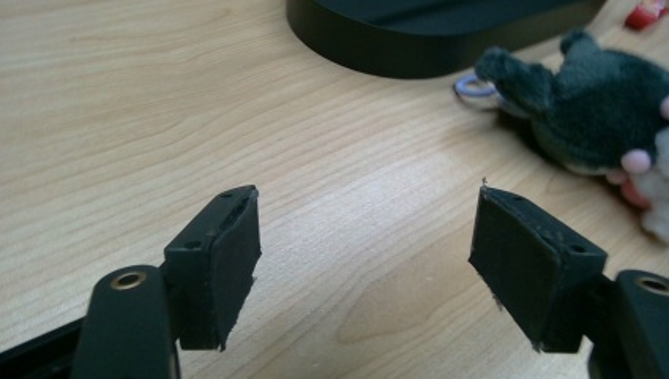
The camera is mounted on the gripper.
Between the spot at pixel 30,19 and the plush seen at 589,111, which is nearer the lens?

the plush seen at 589,111

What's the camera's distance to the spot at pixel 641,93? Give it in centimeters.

15.1 centimeters

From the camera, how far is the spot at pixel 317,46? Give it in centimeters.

21.7 centimeters

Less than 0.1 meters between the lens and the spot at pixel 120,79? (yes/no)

no

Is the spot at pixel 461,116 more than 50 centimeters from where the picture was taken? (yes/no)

no

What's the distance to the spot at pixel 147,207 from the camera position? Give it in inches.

5.7 inches

